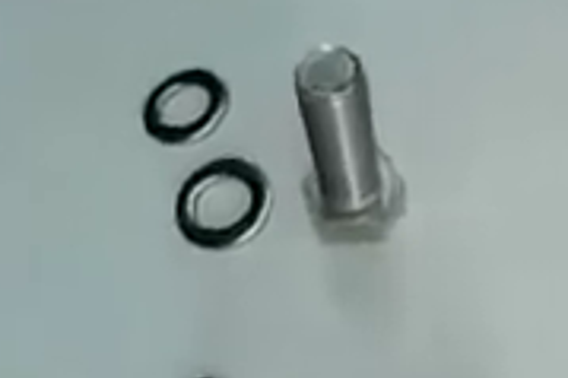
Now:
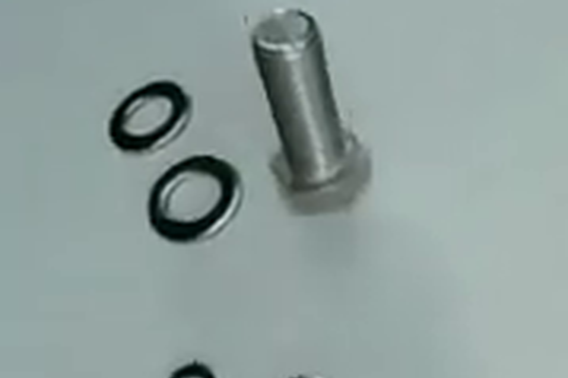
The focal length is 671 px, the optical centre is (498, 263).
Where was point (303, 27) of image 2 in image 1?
[348, 69]
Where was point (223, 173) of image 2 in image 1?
[255, 180]
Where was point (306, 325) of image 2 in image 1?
[322, 354]
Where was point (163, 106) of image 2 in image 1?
[200, 97]
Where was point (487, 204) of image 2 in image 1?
[515, 254]
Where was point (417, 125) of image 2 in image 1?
[455, 157]
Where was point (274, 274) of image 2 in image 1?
[296, 298]
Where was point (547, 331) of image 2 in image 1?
out of view
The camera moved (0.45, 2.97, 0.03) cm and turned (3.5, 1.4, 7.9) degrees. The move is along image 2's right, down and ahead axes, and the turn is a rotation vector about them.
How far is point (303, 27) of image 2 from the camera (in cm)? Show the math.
Match in image 1: (348, 69)
Lens distortion: too large to triangulate
Depth by eye: about 16.6 cm
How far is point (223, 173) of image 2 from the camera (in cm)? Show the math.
Match in image 1: (255, 180)
Lens distortion: too large to triangulate
Depth by eye: about 22.5 cm
